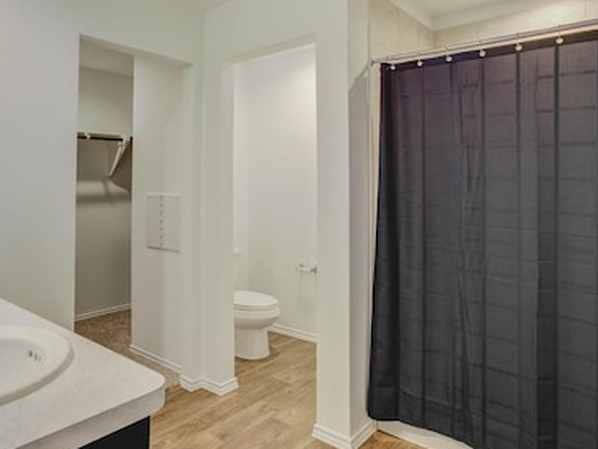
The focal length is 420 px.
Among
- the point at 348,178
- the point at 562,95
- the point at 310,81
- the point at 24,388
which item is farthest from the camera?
the point at 310,81

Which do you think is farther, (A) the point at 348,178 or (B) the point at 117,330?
(B) the point at 117,330

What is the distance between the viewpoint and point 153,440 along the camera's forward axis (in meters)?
2.26

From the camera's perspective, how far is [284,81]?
372cm

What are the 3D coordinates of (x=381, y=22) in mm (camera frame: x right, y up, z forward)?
(461, 1135, 2308)

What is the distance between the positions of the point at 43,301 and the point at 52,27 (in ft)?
4.40

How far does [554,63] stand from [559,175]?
1.51ft

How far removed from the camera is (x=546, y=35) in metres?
1.75

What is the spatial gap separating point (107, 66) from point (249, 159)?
167 centimetres

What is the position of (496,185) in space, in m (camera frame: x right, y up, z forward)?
(0.88, 0.18, 1.91)

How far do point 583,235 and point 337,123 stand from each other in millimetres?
1158

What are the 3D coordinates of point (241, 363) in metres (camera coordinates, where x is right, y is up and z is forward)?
(-0.43, -1.02, 3.23)

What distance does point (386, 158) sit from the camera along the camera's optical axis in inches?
86.6

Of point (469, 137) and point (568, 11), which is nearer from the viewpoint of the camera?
point (469, 137)

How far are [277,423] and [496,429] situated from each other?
110 centimetres

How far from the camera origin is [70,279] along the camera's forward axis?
2.14 m

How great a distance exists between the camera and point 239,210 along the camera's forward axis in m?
4.06

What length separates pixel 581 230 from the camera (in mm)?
1740

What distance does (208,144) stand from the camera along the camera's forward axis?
2.69m

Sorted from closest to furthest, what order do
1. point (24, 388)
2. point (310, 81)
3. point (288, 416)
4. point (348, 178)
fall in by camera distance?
1. point (24, 388)
2. point (348, 178)
3. point (288, 416)
4. point (310, 81)

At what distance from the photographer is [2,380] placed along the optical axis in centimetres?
105

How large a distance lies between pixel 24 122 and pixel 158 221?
1170 mm

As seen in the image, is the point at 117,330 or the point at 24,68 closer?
the point at 24,68
